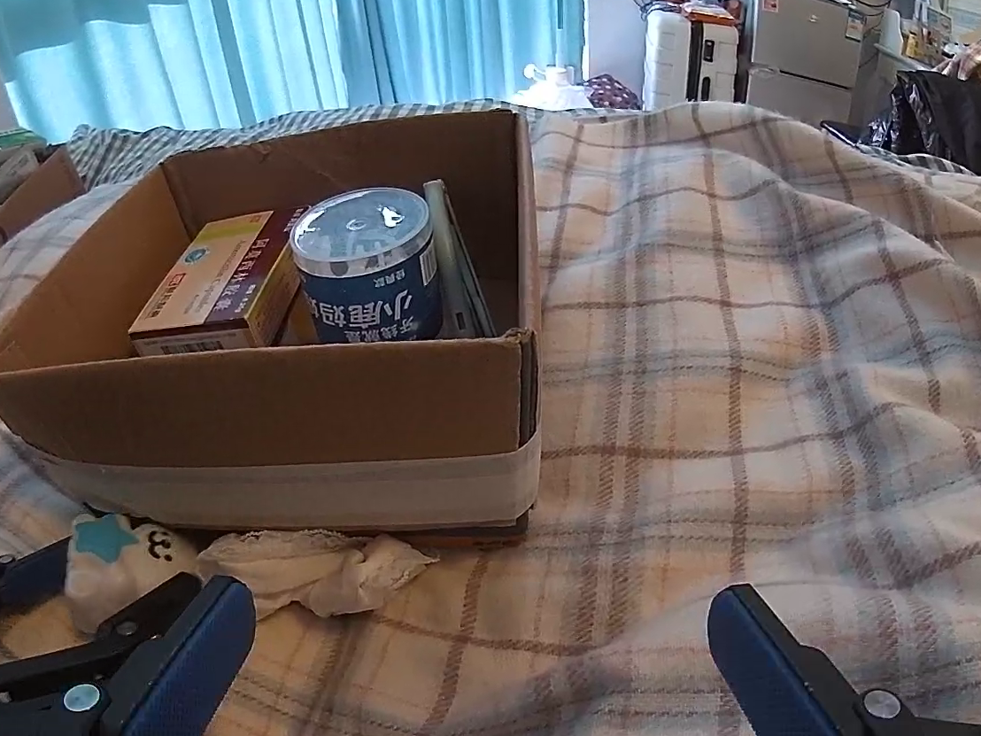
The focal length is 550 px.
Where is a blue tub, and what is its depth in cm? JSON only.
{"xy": [367, 268], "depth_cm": 19.9}
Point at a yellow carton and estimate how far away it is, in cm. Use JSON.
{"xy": [213, 286], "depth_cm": 23.7}
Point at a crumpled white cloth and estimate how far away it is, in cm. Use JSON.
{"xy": [326, 567], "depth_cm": 19.3}
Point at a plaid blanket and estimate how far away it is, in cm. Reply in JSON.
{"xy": [795, 407], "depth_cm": 22.1}
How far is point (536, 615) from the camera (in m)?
0.19
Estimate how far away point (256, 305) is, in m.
0.23
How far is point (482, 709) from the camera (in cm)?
16.8
